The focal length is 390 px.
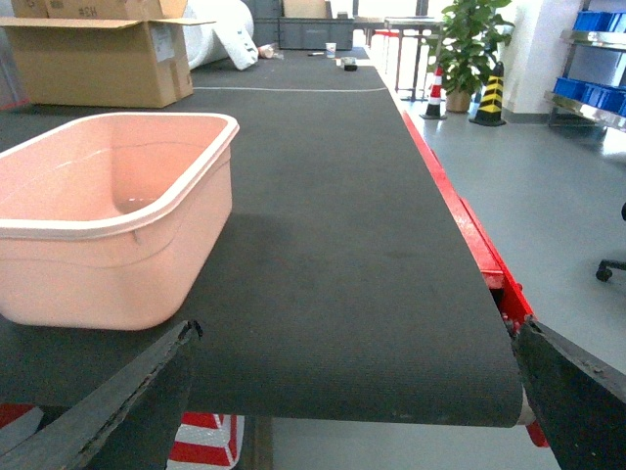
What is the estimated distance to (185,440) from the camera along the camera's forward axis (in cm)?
91.0

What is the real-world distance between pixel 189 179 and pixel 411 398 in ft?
0.971

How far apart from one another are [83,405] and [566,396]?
0.312 ft

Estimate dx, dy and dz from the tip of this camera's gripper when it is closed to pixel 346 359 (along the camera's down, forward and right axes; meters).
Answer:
(0.092, 0.287, 0.017)

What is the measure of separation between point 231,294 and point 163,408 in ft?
1.247

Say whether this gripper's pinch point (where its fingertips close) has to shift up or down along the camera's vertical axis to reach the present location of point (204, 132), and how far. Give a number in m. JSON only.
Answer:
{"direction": "up", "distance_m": 0.183}

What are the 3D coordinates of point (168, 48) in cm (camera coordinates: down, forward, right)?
(-63.3, 126.8, -49.2)

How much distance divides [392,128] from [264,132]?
1.136ft

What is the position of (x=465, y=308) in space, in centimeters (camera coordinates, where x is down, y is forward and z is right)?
(7.3, 43.8, 16.2)

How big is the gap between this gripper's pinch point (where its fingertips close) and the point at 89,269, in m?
0.315

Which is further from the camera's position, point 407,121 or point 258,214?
point 407,121

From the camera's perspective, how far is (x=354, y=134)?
1021mm

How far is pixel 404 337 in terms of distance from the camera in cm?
40.5

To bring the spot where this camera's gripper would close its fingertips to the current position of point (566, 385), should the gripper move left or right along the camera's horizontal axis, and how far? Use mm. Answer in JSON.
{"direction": "right", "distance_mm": 41}

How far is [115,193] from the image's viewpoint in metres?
0.606

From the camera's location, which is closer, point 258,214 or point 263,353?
point 263,353

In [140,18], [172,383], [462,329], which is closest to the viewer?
[172,383]

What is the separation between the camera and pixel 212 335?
40.6cm

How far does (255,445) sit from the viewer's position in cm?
110.6

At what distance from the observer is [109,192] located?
1.963 ft

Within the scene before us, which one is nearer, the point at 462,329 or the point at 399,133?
the point at 462,329

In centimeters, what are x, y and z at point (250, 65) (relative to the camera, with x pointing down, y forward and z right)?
(-92.8, 203.6, -36.1)

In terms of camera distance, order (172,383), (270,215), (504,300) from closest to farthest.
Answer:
(172,383), (504,300), (270,215)

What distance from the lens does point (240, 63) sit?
1985 mm

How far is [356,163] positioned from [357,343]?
0.521 meters

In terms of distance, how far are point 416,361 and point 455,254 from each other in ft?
0.661

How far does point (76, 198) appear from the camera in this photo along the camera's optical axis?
536mm
